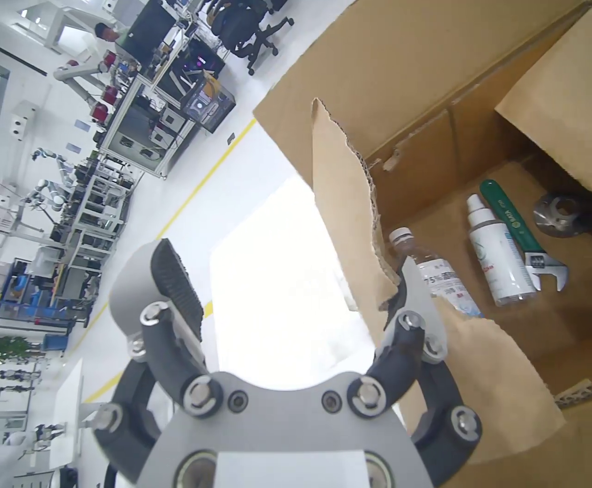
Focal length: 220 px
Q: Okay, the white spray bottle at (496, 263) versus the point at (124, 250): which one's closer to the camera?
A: When the white spray bottle at (496, 263) and the point at (124, 250) are compared by distance to the camera, the closer is the white spray bottle at (496, 263).
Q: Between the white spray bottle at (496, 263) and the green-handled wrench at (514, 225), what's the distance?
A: A string stretched from the white spray bottle at (496, 263) to the green-handled wrench at (514, 225) would measure 59 mm.
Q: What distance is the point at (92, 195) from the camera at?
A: The range from the camera to the point at (92, 195) is 4273 mm.
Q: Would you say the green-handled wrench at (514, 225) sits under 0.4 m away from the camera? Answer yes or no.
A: Yes.
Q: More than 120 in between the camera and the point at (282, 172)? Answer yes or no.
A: No.
